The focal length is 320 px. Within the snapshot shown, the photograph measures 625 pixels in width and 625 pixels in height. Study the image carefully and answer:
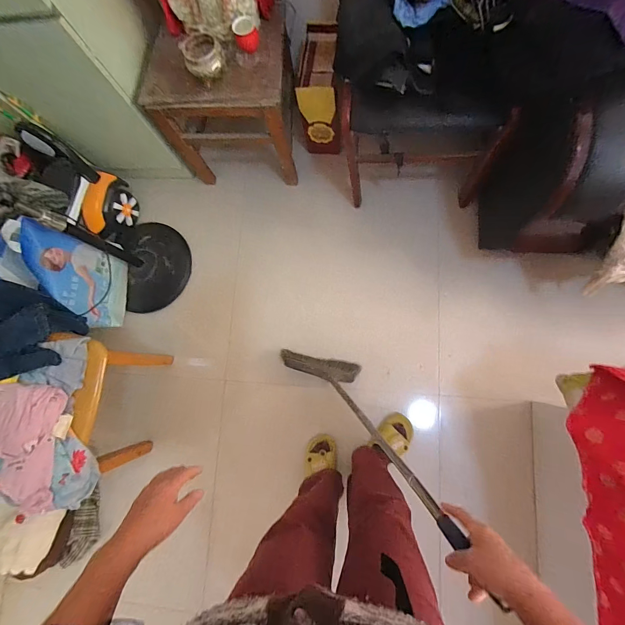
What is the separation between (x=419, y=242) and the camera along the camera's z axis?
1208mm

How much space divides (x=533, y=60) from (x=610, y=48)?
5.13 inches

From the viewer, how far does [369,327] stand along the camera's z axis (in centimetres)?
120.0

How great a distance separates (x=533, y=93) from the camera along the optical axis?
69.3 centimetres

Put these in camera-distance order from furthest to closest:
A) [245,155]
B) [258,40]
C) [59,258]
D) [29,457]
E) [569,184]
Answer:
1. [245,155]
2. [59,258]
3. [258,40]
4. [29,457]
5. [569,184]

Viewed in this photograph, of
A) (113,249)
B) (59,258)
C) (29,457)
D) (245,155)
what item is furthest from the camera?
(245,155)

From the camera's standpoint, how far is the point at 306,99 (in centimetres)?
104.4

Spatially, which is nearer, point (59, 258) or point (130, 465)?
point (59, 258)

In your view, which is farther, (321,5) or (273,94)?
(321,5)

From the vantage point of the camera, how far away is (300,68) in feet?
3.608

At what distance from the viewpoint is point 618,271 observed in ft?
2.651

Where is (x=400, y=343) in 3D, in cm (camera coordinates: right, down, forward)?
(32.3, 11.5, 116.8)

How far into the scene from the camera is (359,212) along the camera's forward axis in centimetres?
125.6

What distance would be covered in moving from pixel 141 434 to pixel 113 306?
1.603 ft

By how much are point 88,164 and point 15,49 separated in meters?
0.327

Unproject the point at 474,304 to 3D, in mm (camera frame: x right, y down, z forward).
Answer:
(584, -30, 1150)

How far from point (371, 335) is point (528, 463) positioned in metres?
0.651

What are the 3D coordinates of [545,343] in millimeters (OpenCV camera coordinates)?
(785, 104, 1078)

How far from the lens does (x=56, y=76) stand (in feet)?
3.154

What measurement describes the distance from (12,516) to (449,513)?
131.1 centimetres

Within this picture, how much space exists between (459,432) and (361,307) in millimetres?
549

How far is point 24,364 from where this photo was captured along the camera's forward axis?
2.789 feet

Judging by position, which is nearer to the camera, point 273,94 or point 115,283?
point 273,94
